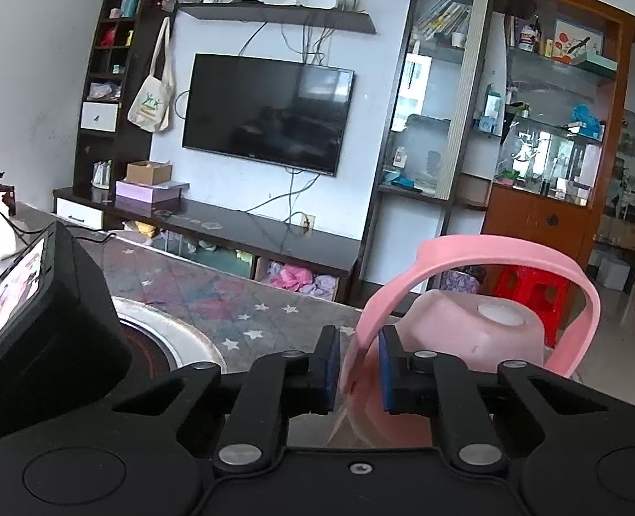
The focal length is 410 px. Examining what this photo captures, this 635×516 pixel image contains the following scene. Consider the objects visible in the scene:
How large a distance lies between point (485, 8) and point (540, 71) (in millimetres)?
734

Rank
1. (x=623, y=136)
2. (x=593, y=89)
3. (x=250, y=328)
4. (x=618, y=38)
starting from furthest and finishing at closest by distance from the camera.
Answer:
1. (x=623, y=136)
2. (x=593, y=89)
3. (x=618, y=38)
4. (x=250, y=328)

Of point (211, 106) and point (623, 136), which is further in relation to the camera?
point (623, 136)

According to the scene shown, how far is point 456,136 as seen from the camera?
1.799 meters

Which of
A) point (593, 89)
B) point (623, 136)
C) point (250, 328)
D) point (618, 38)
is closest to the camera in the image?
point (250, 328)

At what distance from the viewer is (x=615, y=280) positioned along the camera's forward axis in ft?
11.061

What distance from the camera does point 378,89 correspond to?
216.5 centimetres

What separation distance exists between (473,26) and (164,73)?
6.220ft

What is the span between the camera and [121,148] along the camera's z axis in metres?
2.321

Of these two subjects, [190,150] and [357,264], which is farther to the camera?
[190,150]

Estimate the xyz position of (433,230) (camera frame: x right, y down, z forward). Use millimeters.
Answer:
(641, -152, 2223)

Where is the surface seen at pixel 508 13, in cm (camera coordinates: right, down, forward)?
(106.5, -140.0, 185.8)

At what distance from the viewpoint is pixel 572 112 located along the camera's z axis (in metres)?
2.106

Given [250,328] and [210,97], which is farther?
[210,97]

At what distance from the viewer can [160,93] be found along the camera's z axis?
2329 millimetres

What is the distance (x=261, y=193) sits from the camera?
2499 mm

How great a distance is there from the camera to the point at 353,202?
2.370 metres

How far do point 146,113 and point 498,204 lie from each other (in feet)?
7.219

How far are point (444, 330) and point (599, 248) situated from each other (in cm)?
438.6

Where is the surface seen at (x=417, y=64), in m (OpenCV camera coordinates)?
(0.486, -0.972, 1.858)

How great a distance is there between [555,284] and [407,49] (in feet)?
4.693

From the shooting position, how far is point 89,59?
214.9 cm

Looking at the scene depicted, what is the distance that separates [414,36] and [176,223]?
61.82 inches
